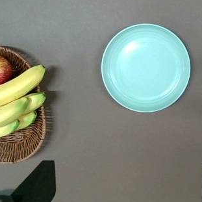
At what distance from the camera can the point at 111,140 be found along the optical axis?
24.80 inches

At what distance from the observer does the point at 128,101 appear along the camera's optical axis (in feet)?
1.917

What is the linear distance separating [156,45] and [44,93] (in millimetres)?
272

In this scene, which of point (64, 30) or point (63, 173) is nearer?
point (64, 30)

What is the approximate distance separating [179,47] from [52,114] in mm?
343

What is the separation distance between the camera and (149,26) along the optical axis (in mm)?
532

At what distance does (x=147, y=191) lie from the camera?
2.117 feet

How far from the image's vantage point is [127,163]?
0.637m

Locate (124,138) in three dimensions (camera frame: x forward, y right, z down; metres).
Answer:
(0.623, 0.058, 0.091)

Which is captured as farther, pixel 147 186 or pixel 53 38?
pixel 147 186

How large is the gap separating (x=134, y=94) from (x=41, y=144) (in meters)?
0.266

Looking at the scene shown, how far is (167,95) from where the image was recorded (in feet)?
1.853

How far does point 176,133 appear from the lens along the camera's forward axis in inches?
23.43

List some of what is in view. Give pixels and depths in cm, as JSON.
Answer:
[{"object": "basket", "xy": [7, 150], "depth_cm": 67.0}, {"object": "plate", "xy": [145, 67], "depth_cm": 56.7}]

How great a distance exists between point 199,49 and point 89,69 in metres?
0.258

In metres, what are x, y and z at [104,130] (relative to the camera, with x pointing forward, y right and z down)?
(0.627, 0.011, 0.070)

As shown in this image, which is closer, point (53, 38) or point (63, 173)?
point (53, 38)

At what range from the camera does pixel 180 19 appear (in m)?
0.532
